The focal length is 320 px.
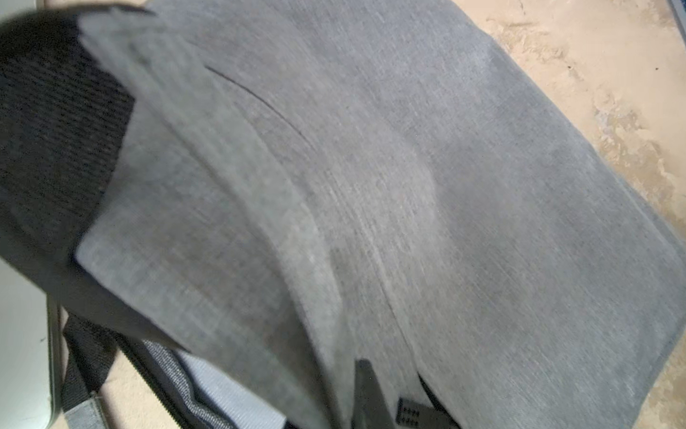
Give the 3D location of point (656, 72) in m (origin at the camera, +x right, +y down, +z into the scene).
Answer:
(0.305, -0.129, 0.312)

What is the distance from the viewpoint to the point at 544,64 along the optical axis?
11.57 inches

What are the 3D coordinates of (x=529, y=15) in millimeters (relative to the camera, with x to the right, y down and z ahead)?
(179, -179, 305)

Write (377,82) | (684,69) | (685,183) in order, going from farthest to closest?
(684,69) → (685,183) → (377,82)

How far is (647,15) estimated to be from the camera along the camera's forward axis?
1.075 ft

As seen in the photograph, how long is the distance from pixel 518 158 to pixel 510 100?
0.051 m

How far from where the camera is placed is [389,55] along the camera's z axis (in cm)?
22.3

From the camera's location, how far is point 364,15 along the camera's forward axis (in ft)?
0.724

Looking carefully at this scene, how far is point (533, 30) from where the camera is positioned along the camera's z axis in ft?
0.989

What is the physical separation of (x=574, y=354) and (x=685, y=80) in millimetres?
298

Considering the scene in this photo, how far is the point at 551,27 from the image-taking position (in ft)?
1.001

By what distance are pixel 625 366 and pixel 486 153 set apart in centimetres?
16.5

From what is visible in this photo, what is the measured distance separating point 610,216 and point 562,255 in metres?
0.059

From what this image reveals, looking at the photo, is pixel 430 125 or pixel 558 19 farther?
pixel 558 19

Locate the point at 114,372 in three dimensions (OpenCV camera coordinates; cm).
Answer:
(-14.0, 9.0, 19.7)

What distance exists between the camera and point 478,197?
221mm

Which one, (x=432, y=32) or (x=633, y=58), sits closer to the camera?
(x=432, y=32)

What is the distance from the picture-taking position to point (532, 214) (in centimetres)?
22.9

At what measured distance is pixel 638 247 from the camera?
0.248m

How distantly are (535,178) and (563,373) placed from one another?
0.122 metres

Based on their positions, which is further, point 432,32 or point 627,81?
point 627,81

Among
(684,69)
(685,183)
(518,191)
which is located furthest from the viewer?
(684,69)

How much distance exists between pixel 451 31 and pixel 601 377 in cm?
25.7
